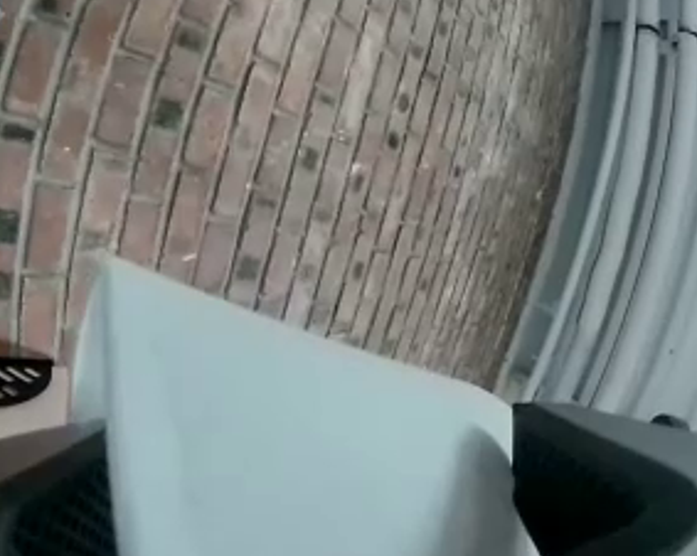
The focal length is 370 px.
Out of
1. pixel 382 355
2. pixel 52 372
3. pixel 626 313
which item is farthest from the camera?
pixel 626 313

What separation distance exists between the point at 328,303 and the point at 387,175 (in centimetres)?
27.0

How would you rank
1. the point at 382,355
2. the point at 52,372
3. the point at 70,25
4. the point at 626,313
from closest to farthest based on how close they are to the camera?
the point at 70,25
the point at 52,372
the point at 382,355
the point at 626,313

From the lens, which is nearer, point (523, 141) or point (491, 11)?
point (491, 11)

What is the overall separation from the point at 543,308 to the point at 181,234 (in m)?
1.412

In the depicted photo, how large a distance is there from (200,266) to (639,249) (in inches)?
52.58

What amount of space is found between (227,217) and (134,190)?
0.454 feet

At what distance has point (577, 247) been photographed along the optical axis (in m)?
1.203

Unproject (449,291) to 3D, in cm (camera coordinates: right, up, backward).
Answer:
(26.6, -3.8, -97.0)

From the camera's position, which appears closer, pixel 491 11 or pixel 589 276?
pixel 491 11

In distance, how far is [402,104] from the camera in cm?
65.7

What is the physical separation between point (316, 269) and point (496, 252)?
25.97 inches

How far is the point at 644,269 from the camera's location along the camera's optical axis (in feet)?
3.451

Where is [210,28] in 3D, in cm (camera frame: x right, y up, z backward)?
(-17.9, 32.5, -40.2)

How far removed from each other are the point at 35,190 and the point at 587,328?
147.4 centimetres

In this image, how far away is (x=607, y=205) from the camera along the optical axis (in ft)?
3.755

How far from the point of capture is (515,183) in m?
1.040

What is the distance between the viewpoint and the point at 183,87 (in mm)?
411

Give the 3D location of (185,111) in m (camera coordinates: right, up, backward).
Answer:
(-0.211, 0.213, -0.425)

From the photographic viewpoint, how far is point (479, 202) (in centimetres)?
93.5

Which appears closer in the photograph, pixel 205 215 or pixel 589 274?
pixel 205 215

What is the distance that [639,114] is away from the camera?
1.036 m

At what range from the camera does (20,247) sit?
35.0 cm
